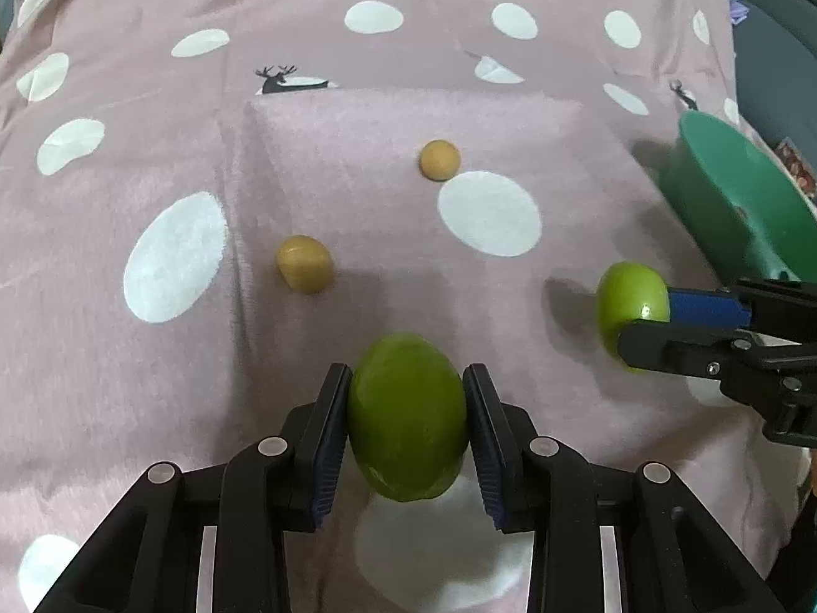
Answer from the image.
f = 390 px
The small round yellow-brown fruit @ (304,258) is roughly 2.4 centimetres across.
Of the two, the green oval fruit @ (407,419) and the pink spotted cloth @ (106,317), the farther is the pink spotted cloth.
